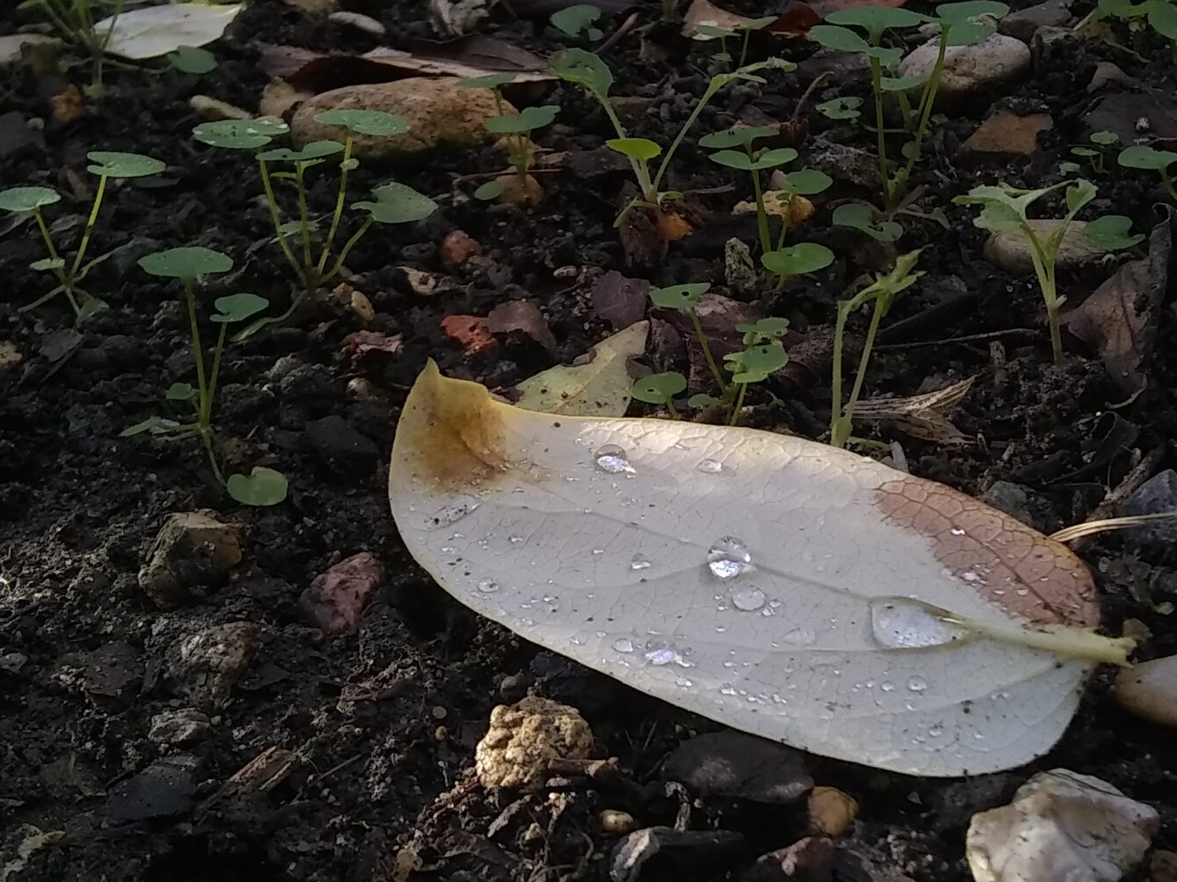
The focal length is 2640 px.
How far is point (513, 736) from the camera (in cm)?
30.9
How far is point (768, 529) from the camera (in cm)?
32.2
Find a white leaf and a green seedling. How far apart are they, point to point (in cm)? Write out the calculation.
White leaf: pixel (754, 581), depth ≈ 31.6 cm
Green seedling: pixel (209, 360), depth ≈ 37.9 cm
Difference across the image ≈ 8.1 cm
Depth difference = 37.9 - 31.6 = 6.3 cm
Straight-line distance = √(difference across the image² + depth difference²) = √(8.1² + 6.3²) = 10.3 cm
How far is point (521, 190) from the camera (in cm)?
40.8
